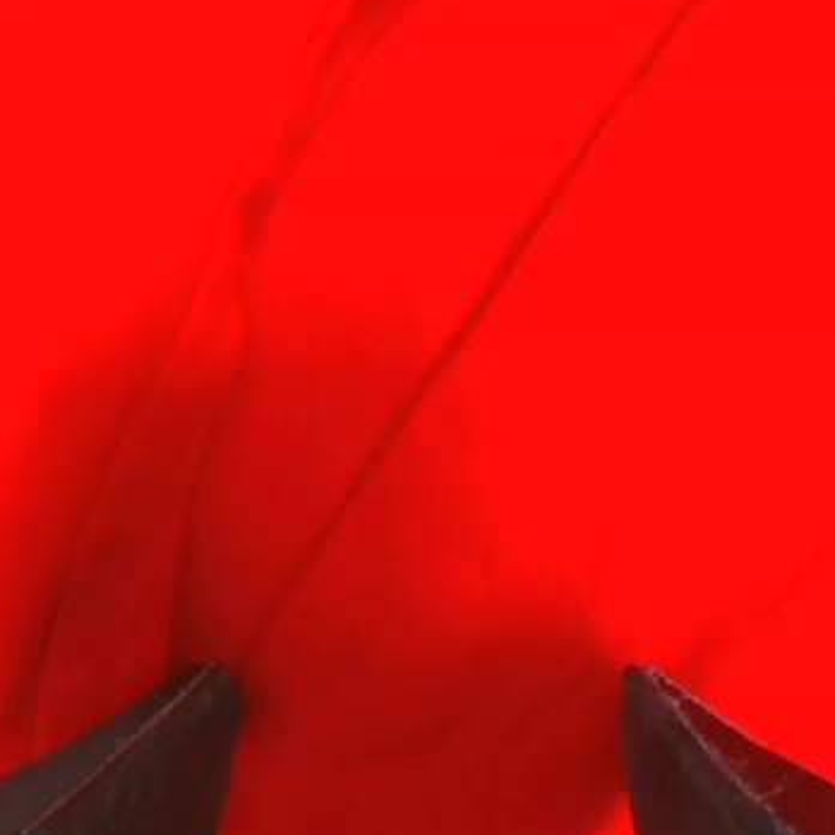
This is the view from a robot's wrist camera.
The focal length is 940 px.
Q1. whats the distance to the red cloth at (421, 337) from the gripper fingers
I need it in metres.
A1. 0.054 m.

